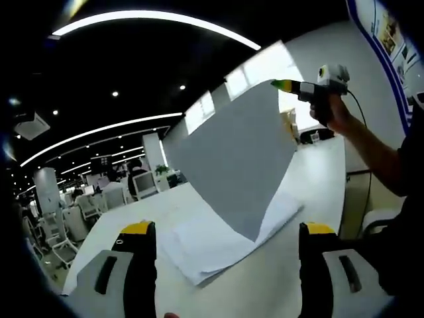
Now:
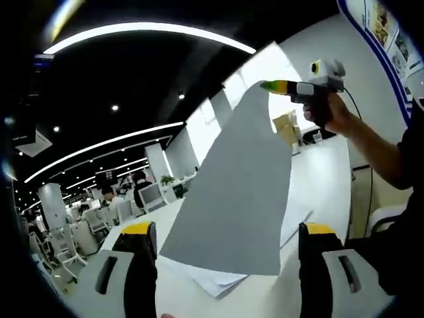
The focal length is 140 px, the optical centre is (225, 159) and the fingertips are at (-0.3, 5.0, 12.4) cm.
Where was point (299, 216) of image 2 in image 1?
[290, 212]
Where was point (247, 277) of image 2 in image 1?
[232, 266]
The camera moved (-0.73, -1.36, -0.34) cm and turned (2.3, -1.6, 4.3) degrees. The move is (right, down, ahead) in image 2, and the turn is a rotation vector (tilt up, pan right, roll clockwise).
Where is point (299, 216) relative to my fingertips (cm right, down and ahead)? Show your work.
Same point in image 1: (290, 212)
Lens distortion: too large to triangulate
Depth ~ 29.3 cm
Right of the camera ~ 18.6 cm
Down from the camera ~ 14.4 cm
From the fingertips = (right, down, depth) - fingertips = (18.6, 14.4, 29.3) - (-0.3, 5.0, 12.4) = (18.9, 9.4, 16.9) cm
If I closed now, would that point be between the fingertips? no
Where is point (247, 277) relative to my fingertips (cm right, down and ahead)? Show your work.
Same point in image 1: (232, 266)
Lens distortion: too large to triangulate
Depth ~ 17.7 cm
Right of the camera ~ 3.8 cm
Down from the camera ~ 20.6 cm
From the fingertips = (right, down, depth) - fingertips = (3.8, 20.6, 17.7) - (-0.3, 5.0, 12.4) = (4.1, 15.6, 5.3) cm
If I closed now, would that point be between the fingertips? no
